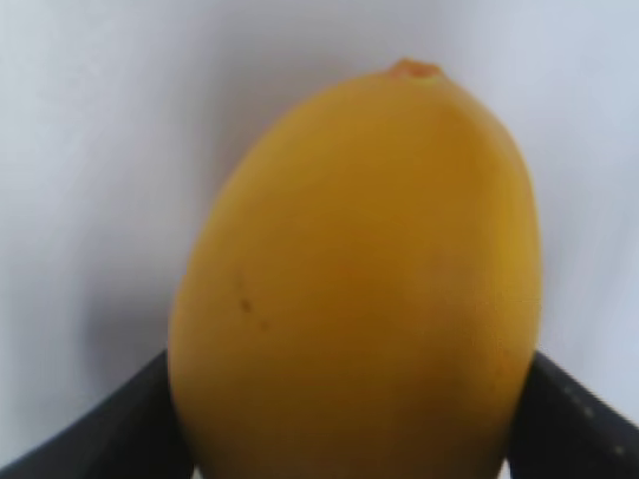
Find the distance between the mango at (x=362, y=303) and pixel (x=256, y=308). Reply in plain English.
About 0.015 metres.
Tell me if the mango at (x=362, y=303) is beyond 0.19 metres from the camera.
No
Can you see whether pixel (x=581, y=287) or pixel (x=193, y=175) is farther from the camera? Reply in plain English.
Pixel (x=581, y=287) sits farther back.
